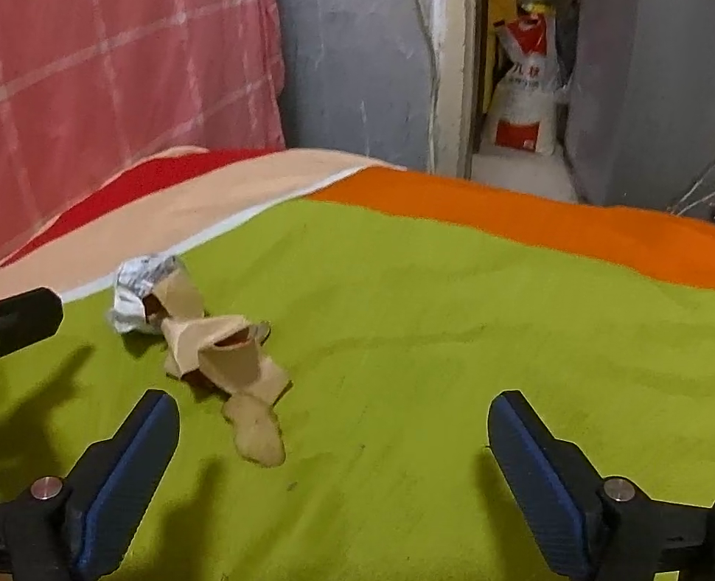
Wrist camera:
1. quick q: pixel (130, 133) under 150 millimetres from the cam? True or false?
False
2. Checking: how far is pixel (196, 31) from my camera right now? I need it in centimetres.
About 37.3 centimetres.
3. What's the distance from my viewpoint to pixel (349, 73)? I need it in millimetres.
597 millimetres from the camera.
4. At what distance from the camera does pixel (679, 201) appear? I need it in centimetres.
Estimated at 84.9 centimetres.
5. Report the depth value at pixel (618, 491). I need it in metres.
Depth: 0.066 metres.
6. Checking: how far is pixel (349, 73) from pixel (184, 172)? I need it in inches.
It comes to 15.6 inches.
